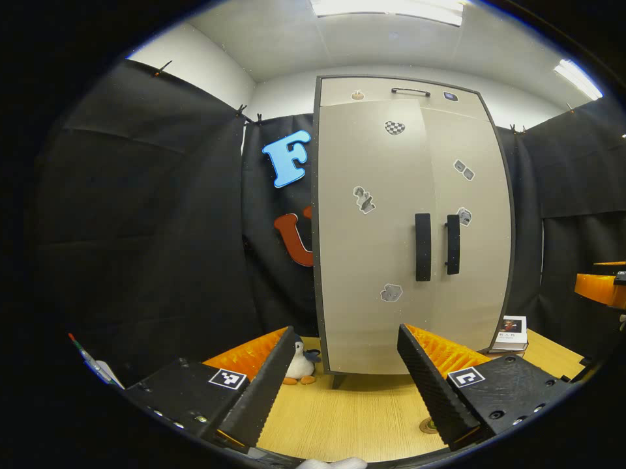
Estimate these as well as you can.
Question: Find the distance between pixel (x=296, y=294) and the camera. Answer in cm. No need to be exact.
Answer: 118 cm from the camera.

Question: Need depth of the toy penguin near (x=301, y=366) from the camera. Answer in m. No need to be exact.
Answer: Around 0.66 m.

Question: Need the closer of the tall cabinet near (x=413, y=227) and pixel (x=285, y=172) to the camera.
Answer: The tall cabinet near (x=413, y=227) is closest.

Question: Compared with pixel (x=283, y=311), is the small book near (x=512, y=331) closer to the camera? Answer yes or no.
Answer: yes

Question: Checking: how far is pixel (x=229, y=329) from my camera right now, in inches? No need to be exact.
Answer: 36 in from the camera.

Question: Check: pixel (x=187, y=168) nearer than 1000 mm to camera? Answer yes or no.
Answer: yes

